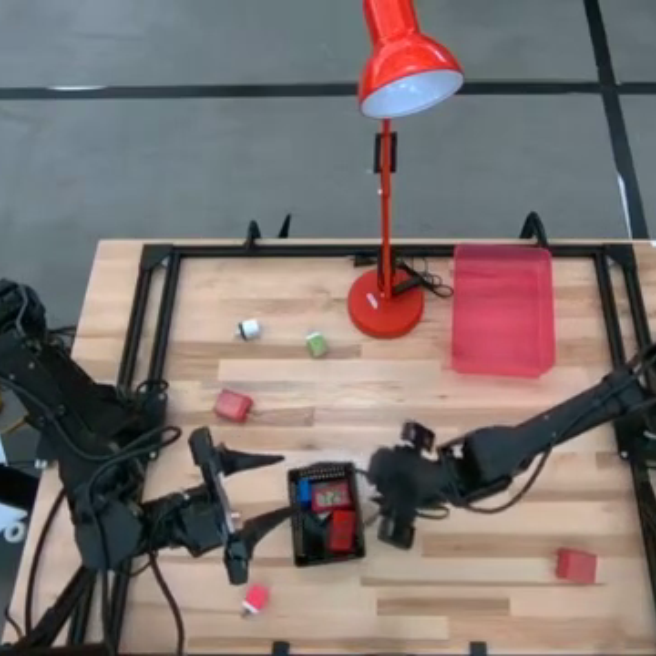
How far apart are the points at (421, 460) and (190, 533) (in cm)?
33.7
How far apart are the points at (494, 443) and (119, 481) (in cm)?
43.9
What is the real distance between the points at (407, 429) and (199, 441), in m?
0.337
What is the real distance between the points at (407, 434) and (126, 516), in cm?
41.8
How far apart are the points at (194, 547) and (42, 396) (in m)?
0.248
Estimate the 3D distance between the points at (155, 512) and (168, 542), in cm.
3.5
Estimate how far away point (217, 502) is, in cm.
65.7
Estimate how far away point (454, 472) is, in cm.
72.6
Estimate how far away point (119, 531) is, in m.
0.563
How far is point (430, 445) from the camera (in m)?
0.882
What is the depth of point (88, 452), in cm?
65.2
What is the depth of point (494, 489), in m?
0.707
